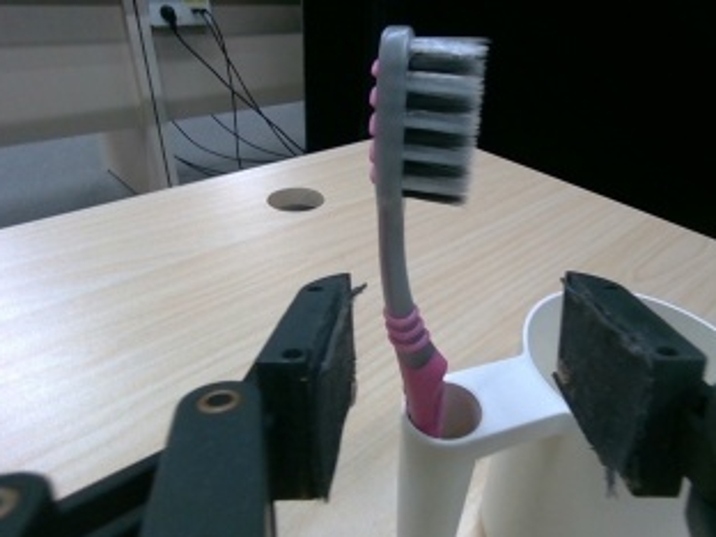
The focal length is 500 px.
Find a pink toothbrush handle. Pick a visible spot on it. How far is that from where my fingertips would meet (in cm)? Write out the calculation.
Where the fingertips would meet: at (462, 308), depth ~ 11.4 cm
Pink toothbrush handle: at (407, 333), depth ~ 9.6 cm
Forward = object depth - fingertip depth = 9.6 - 11.4 = -1.8 cm
Right of the fingertips ~ -1.2 cm
Down from the fingertips ~ 0.4 cm
Straight-line distance = sqrt(forward**2 + right**2 + down**2) = sqrt((-1.8)**2 + (-1.2)**2 + 0.4**2) = 2.2 cm
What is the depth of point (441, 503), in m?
0.138
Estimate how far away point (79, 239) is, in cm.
35.7
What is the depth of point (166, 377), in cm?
25.8
